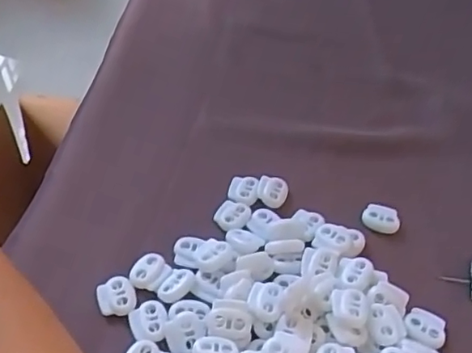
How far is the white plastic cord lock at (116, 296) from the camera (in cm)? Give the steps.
Endpoints: (96, 296), (136, 296)
Actual span ≈ 2.1 cm
Span in the image = 136 − 96 = 40 px
Focal length ≈ 570 px
Depth = focal length × actual span ÷ span in the image = 570 × 2.1 ÷ 40 = 29.9 cm
